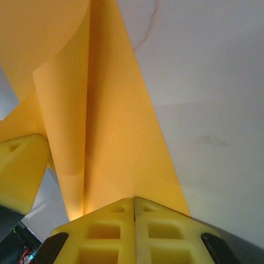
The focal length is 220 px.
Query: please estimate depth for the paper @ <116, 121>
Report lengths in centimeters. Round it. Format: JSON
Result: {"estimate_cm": 8}
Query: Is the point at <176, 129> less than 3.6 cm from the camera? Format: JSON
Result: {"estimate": false}
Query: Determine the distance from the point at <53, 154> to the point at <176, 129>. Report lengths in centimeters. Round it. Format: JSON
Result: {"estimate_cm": 6}
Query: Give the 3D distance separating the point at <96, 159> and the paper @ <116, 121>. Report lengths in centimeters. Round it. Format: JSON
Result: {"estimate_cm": 3}
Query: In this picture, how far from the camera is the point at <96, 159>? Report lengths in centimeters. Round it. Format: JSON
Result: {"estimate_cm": 10}
